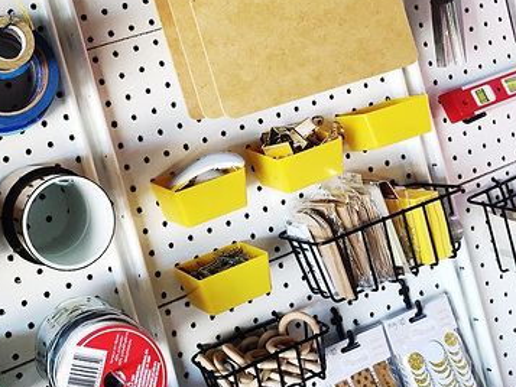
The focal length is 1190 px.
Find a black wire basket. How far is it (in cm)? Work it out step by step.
Pixel: (380, 247)
Edge pixels: (304, 279), (456, 217)
Span in pixels = sqrt((456 - 304)**2 + (279 - 217)**2) = 164 px
Actual span ~ 17.5 cm
Distance from the camera = focal length * actual span / span in pixels = 1190 * 17.5 / 164 = 127.0 cm
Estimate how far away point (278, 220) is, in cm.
129.9
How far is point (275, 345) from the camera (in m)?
1.243
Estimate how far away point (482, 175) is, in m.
1.416
